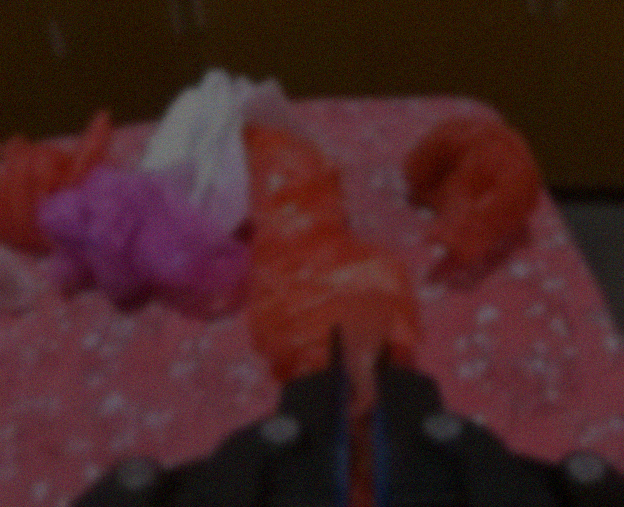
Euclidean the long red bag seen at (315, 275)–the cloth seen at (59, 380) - 0.17 metres
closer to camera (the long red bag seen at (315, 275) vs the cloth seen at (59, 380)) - The long red bag
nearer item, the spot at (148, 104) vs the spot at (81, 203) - The spot at (81, 203)
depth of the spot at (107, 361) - 0.22 metres
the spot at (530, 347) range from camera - 0.19 metres
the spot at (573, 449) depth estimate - 0.15 metres
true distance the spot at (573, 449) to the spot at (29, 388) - 0.26 metres
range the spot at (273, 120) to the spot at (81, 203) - 0.13 metres
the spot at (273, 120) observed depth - 0.28 metres
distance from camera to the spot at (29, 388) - 0.21 metres
